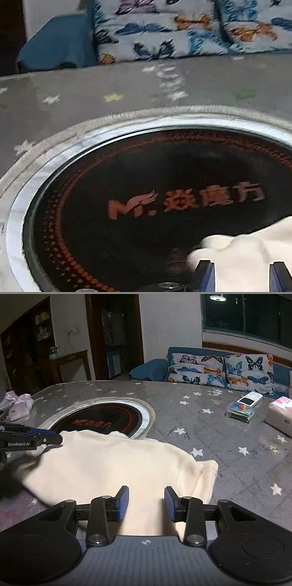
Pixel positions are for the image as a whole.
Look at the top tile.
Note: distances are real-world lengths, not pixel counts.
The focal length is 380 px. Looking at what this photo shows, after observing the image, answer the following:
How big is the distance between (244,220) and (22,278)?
0.153 meters

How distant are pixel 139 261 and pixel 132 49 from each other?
1576 mm

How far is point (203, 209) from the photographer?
0.865ft

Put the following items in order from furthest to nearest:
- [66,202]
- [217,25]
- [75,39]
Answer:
[217,25] > [75,39] > [66,202]

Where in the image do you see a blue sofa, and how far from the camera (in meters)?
(57,44), 1.393 meters

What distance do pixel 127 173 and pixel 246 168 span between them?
0.098 meters

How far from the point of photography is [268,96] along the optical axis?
42.5 centimetres

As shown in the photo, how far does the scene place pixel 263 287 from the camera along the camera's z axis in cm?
15.5

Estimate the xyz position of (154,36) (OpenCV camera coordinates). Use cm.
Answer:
(2.4, -52.0, 176.2)

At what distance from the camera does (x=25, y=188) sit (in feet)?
1.005

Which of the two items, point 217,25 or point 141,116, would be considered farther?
point 217,25

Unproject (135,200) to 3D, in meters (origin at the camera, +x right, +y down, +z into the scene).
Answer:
(-0.008, 0.040, 0.280)

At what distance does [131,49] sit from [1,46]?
226.8 centimetres

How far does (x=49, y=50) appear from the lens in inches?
53.60

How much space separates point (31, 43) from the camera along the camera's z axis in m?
1.379

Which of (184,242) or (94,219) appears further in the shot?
(94,219)

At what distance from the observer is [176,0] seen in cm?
185.5

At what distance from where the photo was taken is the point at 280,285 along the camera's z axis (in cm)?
10.9
